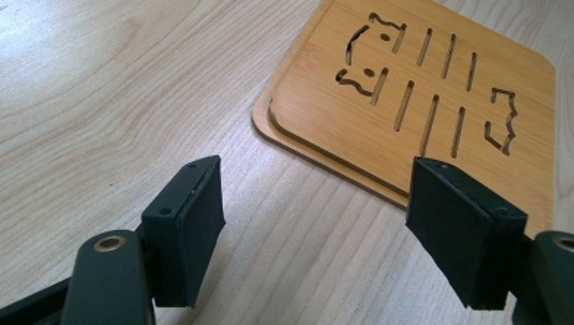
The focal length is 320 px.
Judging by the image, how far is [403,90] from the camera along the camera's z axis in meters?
0.160

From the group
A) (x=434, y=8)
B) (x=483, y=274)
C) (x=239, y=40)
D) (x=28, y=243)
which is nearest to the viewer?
(x=483, y=274)

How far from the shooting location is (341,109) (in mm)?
147

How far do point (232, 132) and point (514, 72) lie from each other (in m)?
0.169

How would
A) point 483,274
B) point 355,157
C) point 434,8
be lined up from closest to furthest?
point 483,274 < point 355,157 < point 434,8

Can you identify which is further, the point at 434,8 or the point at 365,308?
the point at 434,8

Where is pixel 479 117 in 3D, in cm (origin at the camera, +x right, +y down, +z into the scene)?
(9.9, -2.3, 16.2)

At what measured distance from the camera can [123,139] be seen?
5.06 inches

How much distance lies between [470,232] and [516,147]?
4.59 inches

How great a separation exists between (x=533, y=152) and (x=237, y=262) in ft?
0.507

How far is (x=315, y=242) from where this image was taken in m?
0.125

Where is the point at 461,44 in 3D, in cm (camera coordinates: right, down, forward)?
(10.4, -7.0, 18.6)

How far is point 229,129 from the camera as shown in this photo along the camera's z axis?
0.140 m

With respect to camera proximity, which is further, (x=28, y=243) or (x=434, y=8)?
(x=434, y=8)

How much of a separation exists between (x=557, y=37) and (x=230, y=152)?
0.251 m

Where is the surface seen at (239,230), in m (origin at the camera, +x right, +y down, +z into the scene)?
(-0.018, 0.026, 0.122)

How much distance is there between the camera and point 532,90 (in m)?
0.180

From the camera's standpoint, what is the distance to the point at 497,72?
0.594 feet

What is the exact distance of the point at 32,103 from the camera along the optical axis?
0.127 metres

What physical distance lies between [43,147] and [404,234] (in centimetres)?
14.9

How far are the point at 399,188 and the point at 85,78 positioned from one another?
0.144 metres

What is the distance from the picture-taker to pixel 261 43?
16.6 cm

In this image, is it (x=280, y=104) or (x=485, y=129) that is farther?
(x=485, y=129)
